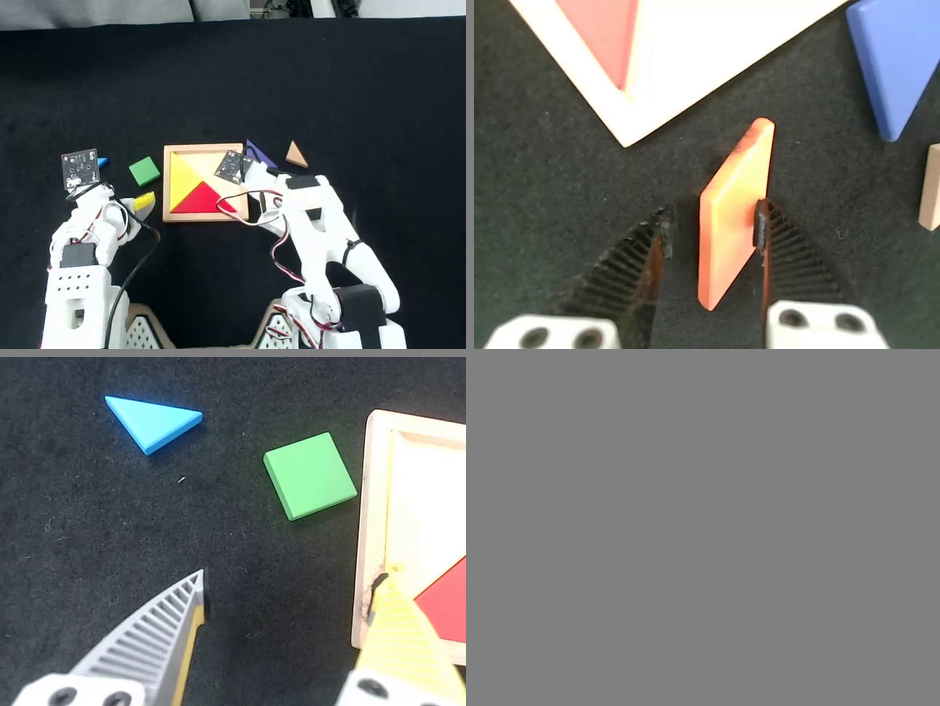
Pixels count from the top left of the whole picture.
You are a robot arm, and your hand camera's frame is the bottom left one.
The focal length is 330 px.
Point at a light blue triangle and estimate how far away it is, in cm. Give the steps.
Position in the image: (153, 421)
Edges: (145, 454), (154, 403)
Size in pixels = sqrt((154 - 145)^2 + (454 - 403)^2) = 52 px
Physical size: about 2.7 cm
Depth = focal length * physical size / size in pixels = 330 * 2.7 / 52 = 17.1 cm
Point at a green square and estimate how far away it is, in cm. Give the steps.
Position in the image: (312, 475)
Edges: (274, 489), (342, 461)
Size in pixels = sqrt((342 - 274)^2 + (489 - 461)^2) = 74 px
Physical size: about 3.6 cm
Depth = focal length * physical size / size in pixels = 330 * 3.6 / 74 = 16.1 cm
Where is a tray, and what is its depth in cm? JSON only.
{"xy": [372, 524], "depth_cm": 16.1}
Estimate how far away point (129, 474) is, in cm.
16.1
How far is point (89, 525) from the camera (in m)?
0.155
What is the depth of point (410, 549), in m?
0.163
